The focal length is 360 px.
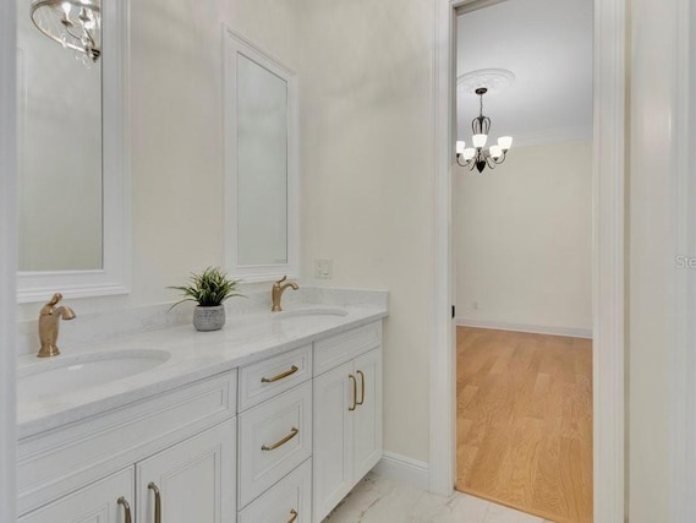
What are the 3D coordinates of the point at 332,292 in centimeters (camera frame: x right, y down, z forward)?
(-9, 18, 211)

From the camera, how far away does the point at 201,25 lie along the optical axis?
1.66m

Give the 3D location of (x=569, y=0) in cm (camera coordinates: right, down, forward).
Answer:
(142, -167, 228)

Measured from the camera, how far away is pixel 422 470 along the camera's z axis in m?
1.82

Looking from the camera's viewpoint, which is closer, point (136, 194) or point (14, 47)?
point (14, 47)

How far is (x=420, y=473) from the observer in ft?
5.98

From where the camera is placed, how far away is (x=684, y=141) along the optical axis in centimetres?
72

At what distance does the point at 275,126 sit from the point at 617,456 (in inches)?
88.3

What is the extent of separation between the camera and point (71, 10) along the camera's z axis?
1.29m

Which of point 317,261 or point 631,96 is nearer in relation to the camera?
point 631,96

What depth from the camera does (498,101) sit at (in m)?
3.78

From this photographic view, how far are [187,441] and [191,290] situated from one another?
0.65 meters

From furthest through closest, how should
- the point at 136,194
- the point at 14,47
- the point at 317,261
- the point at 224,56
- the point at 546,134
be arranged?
the point at 546,134, the point at 317,261, the point at 224,56, the point at 136,194, the point at 14,47

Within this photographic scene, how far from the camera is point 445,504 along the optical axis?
1.70 metres

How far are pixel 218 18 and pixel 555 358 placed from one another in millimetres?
4175

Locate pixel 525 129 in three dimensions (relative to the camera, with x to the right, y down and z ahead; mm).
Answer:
(2344, -1742, 4705)

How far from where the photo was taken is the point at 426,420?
5.98 feet

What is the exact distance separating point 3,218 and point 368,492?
1.92 metres

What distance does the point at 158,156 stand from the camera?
1.50m

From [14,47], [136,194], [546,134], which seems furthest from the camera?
[546,134]

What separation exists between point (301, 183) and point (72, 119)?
1.16 meters

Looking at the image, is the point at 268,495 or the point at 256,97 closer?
the point at 268,495

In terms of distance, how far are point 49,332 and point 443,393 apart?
1581 mm
